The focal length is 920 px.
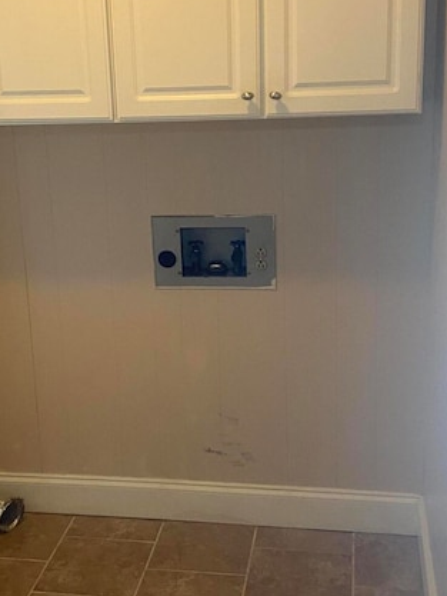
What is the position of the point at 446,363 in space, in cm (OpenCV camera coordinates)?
(57, 17, 239)

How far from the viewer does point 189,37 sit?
2526 mm

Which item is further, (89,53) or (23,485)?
(23,485)

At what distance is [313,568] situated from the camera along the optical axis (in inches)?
116

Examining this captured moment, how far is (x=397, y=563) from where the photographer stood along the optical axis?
2951 mm

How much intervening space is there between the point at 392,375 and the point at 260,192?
0.74m

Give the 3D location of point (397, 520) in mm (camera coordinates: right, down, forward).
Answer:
(586, 752, 3124)

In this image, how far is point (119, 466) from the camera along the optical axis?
3.27 m

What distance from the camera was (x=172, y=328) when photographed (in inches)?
122

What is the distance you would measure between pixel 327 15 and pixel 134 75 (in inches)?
21.8

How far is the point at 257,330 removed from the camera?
3041 millimetres

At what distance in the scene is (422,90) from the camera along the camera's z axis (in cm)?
254

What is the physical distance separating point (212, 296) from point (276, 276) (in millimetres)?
227

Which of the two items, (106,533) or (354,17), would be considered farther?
(106,533)

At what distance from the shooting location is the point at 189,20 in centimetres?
251

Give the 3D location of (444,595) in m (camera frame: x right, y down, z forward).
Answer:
(0.56, 0.76, 2.36)

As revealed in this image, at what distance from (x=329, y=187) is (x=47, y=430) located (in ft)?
4.35

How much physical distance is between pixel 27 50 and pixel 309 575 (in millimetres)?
1810

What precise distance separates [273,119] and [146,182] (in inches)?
18.2

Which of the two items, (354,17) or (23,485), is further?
(23,485)

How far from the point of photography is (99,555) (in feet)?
10.0
